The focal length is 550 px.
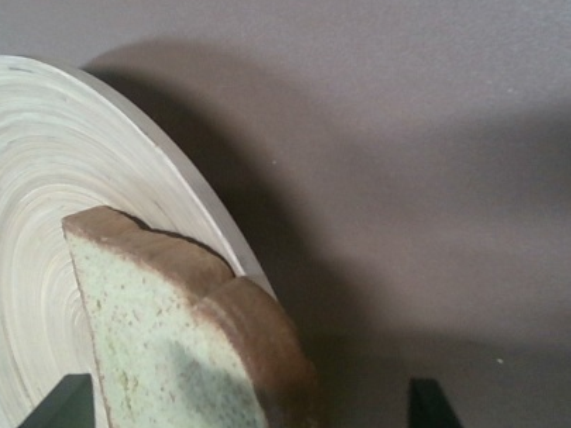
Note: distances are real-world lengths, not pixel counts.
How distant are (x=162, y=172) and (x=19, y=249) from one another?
162 millimetres

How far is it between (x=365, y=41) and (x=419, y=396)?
10.5 centimetres

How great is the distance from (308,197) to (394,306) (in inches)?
1.90

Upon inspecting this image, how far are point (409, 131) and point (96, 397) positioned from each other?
0.22 meters

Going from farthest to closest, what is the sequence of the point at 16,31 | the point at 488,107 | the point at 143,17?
the point at 16,31, the point at 143,17, the point at 488,107

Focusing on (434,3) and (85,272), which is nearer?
(434,3)

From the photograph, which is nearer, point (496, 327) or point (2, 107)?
point (496, 327)

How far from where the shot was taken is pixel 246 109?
204 mm

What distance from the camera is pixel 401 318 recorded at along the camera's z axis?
18.5 cm

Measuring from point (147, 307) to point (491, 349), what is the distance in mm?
112

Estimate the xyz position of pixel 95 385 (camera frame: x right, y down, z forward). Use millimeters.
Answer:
(-101, 91, 294)

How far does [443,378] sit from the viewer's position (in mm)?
181

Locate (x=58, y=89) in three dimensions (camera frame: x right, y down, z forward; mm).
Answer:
(-88, -49, 211)

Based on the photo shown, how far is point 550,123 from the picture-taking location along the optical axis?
0.14 m

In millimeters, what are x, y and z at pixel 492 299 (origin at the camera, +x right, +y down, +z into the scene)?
(63, 26, 164)

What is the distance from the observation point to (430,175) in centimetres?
16.7

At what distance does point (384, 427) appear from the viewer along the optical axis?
0.656ft

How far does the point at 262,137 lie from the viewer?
0.665 feet

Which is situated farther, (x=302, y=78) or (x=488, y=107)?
(x=302, y=78)

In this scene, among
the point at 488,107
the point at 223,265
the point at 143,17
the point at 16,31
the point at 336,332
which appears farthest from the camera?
the point at 16,31

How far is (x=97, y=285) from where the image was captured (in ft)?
0.72

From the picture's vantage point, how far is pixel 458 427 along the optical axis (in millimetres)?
124

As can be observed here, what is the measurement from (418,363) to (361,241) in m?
0.04
